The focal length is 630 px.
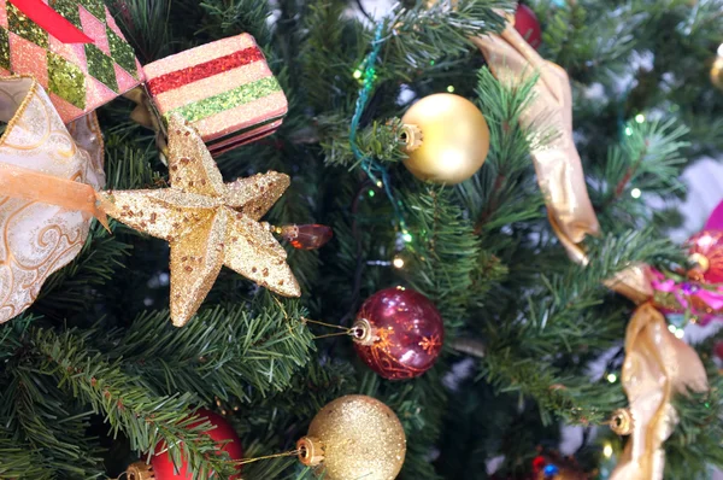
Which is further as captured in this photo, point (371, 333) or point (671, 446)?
point (671, 446)

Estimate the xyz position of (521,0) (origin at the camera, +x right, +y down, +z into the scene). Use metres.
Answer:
(0.18, -0.27, 0.71)

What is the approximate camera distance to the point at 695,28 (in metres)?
0.74

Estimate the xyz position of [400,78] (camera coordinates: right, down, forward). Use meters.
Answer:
(0.04, -0.15, 0.57)

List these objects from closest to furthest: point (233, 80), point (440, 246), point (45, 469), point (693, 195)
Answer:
1. point (45, 469)
2. point (233, 80)
3. point (440, 246)
4. point (693, 195)

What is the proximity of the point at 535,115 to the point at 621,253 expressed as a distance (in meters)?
0.15

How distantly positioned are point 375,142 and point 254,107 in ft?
0.32

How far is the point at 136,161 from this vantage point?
436 mm

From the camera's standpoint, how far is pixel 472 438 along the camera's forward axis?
2.40 ft

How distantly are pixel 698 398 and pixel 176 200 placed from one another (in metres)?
0.48

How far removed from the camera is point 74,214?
0.37m

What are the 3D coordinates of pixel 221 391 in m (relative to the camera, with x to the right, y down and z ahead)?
(-0.10, 0.11, 0.45)

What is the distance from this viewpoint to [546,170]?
57 cm

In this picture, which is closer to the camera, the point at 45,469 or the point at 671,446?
the point at 45,469

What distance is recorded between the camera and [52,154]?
0.35 meters

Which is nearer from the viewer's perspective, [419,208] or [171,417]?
[171,417]

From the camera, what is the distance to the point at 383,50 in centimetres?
53

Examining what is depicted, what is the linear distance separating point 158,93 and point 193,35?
12 cm

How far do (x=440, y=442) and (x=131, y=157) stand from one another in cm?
49

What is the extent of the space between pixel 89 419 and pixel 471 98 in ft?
1.48

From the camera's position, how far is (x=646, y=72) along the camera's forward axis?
771mm

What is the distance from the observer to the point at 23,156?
1.11ft

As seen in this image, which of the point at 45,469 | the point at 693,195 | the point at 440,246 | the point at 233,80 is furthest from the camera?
the point at 693,195
